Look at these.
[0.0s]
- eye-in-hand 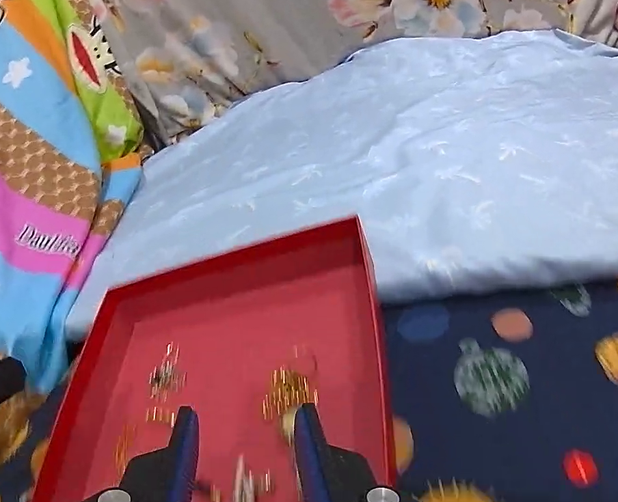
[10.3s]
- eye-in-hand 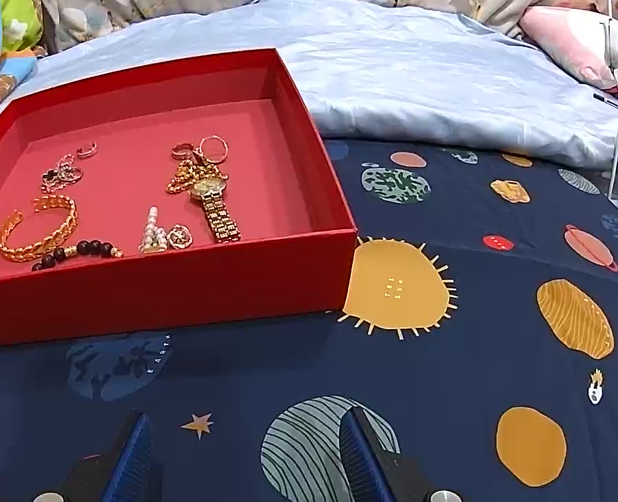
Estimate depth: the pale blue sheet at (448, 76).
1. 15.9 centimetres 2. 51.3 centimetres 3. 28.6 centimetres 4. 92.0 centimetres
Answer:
2
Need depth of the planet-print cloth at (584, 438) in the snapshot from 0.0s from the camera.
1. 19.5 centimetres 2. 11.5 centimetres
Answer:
1
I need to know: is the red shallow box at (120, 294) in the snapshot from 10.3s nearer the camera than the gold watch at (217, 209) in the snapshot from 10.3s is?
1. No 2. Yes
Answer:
2
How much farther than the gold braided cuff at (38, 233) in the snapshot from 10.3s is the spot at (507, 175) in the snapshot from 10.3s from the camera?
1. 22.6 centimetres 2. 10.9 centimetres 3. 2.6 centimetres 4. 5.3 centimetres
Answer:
2
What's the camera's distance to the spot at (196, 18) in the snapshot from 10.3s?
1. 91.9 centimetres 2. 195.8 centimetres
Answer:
1
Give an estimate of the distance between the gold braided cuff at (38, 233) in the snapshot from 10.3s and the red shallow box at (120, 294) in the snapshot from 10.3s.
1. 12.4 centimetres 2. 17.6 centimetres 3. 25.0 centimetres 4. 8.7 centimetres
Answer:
1
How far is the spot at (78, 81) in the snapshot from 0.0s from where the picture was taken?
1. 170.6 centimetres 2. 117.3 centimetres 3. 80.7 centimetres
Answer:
3
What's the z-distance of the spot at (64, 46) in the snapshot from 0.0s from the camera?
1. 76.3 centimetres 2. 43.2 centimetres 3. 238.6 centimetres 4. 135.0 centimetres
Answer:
1
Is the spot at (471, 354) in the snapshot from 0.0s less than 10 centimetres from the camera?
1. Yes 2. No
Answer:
2
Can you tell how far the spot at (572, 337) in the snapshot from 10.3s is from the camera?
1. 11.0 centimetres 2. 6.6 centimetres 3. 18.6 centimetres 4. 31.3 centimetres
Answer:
3
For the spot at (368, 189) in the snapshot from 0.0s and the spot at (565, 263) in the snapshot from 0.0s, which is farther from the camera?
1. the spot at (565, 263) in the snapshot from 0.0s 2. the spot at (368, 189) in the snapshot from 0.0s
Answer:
2
